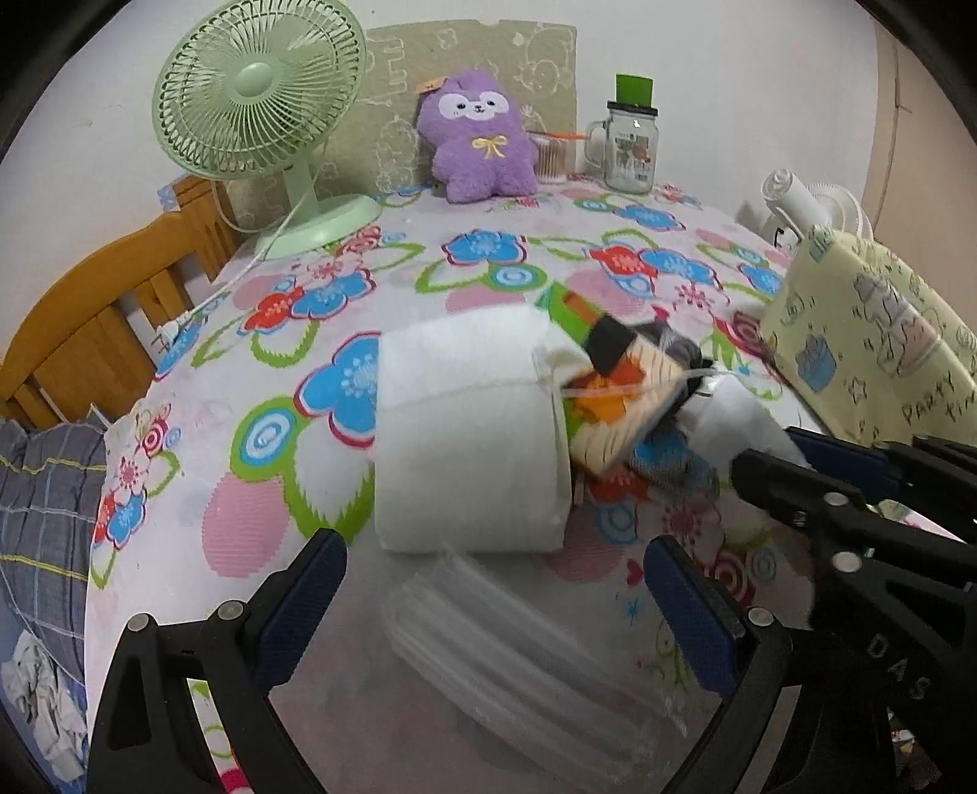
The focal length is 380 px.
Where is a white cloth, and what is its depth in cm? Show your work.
Location: (469, 447)
Edges: (483, 309), (483, 551)
Size in the image = 551 - 309 = 242 px
Physical size ≈ 8.5 cm
Depth = focal length · physical size / size in the image = 380 · 8.5 / 242 = 13.3 cm
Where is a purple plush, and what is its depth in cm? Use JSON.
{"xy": [473, 125], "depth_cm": 34.6}
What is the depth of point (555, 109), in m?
0.43
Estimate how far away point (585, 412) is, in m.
0.14
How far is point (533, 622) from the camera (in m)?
0.12
